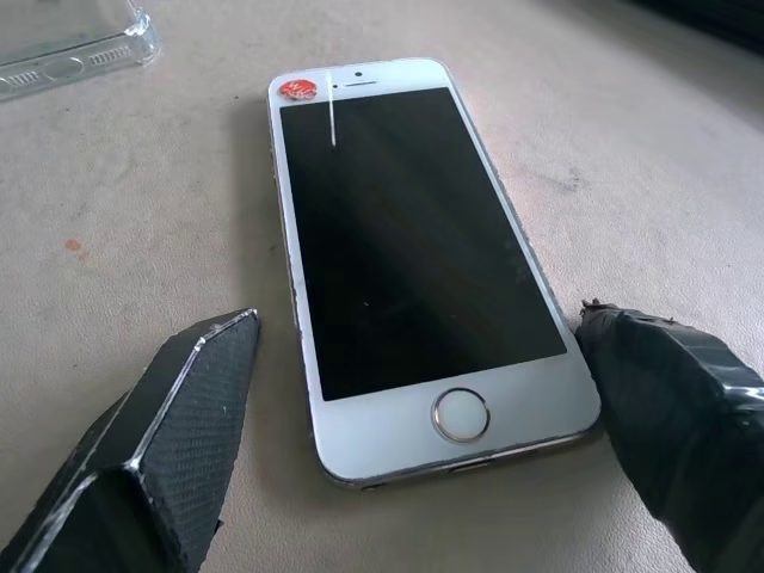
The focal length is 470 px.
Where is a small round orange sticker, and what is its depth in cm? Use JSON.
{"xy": [299, 90], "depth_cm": 13.9}
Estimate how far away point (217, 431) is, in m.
0.076
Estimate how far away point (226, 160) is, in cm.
13.4
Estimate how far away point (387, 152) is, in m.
0.125
